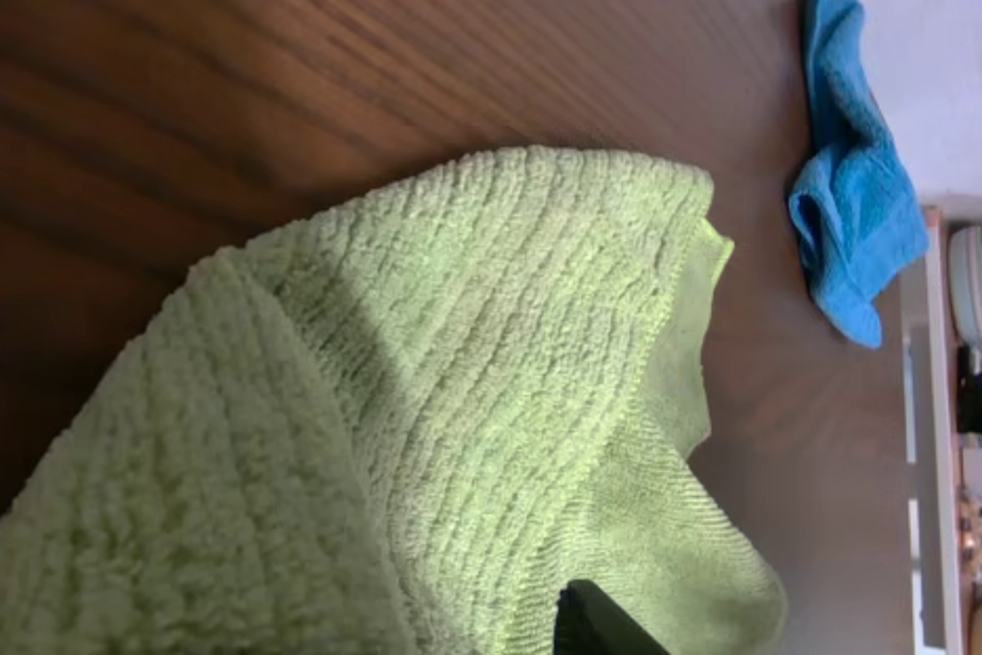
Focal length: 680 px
Along where the gripper points, the separation between its tips and the cloth at x=378, y=441 is 4.8 centimeters.
The TCP must translate sideways to align with the cloth at x=378, y=441, by 0.7 centimeters to the left.
